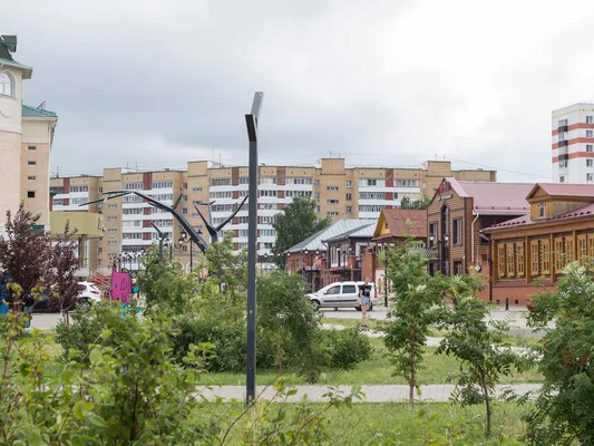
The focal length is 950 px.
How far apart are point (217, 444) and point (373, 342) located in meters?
18.7

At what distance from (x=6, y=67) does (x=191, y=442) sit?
43.3 meters

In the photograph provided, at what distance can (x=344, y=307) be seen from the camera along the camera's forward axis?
54815 millimetres

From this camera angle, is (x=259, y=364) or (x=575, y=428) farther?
(x=259, y=364)

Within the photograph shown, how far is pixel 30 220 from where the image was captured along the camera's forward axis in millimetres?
26996

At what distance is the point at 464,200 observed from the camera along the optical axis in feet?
195

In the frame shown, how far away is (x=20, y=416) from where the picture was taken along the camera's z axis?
14.0ft

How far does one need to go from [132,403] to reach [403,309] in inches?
319

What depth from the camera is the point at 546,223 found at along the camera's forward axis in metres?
49.8

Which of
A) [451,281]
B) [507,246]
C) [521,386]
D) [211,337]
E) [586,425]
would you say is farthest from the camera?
[507,246]

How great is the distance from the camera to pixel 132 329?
4.28m

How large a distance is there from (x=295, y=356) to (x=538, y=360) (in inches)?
334

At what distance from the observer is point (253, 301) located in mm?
11456

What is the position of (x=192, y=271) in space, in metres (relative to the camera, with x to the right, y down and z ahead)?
(-3.06, 1.42, 27.87)

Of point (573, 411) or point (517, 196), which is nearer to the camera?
point (573, 411)

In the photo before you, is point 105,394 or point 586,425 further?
point 586,425

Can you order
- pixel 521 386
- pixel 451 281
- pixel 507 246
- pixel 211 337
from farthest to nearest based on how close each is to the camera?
1. pixel 507 246
2. pixel 211 337
3. pixel 521 386
4. pixel 451 281

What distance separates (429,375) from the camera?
16433 millimetres

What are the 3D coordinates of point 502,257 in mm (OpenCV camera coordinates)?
(11969, 1984, 55824)

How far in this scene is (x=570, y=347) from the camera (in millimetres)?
6936

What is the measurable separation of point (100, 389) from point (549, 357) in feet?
13.7

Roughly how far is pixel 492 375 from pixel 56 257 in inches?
733

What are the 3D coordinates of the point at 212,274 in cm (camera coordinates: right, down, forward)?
(-235, 144, 2643)
